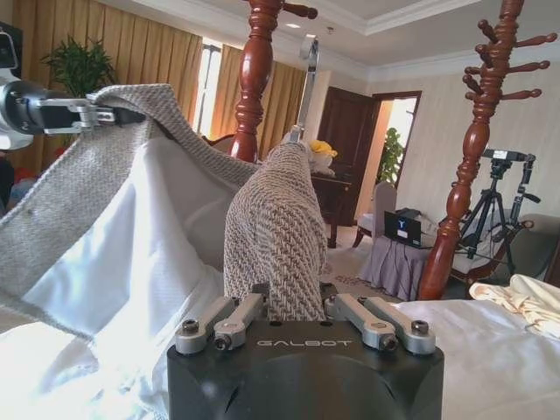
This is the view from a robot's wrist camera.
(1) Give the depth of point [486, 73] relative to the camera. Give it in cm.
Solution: 121.7 cm.
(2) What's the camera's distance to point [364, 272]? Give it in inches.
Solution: 121.5 in.
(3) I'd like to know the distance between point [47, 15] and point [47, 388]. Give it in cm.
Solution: 493.9 cm.
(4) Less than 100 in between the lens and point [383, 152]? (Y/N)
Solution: N.
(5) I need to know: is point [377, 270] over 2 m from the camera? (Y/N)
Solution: Y.
